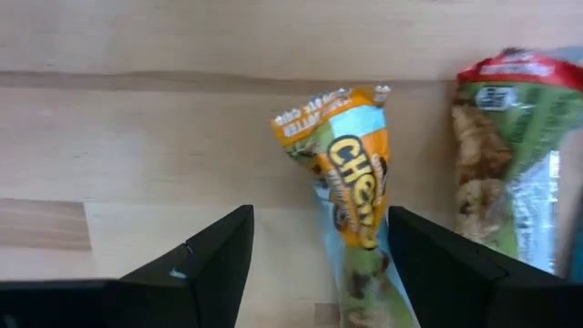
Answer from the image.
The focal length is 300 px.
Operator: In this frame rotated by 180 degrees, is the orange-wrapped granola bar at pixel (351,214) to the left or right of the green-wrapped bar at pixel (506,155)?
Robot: right
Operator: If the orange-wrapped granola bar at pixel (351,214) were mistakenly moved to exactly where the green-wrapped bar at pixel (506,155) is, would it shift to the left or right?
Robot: right
